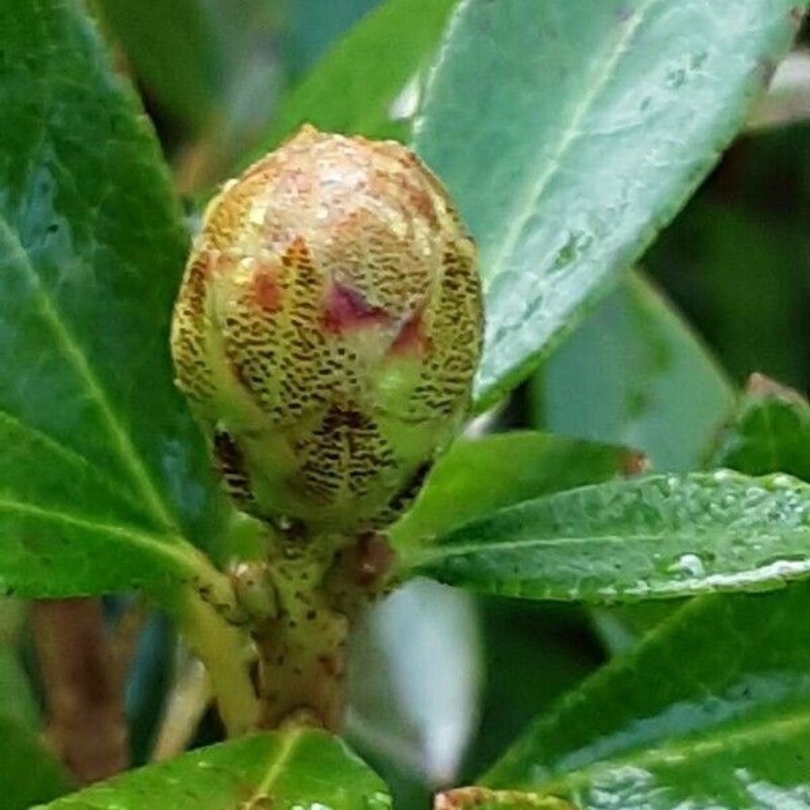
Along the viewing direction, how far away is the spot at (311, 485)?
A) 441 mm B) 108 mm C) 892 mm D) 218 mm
B
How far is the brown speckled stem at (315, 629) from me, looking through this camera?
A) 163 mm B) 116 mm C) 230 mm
B
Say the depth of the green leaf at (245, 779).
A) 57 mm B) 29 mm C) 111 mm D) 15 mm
C
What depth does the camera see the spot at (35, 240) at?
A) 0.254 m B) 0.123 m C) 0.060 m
B
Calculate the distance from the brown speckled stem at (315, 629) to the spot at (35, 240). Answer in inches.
0.8 in.
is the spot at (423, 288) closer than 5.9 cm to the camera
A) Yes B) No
B
